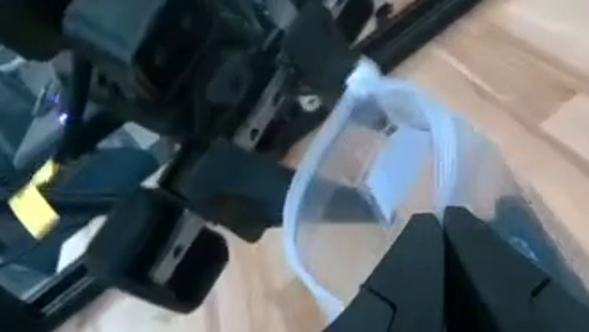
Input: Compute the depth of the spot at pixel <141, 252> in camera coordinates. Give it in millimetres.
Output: 242 millimetres
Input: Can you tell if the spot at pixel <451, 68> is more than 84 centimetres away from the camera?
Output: no
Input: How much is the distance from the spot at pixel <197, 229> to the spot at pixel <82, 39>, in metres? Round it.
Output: 0.09 metres
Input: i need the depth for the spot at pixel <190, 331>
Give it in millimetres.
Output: 538 millimetres
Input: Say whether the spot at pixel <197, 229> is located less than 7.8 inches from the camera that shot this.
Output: no
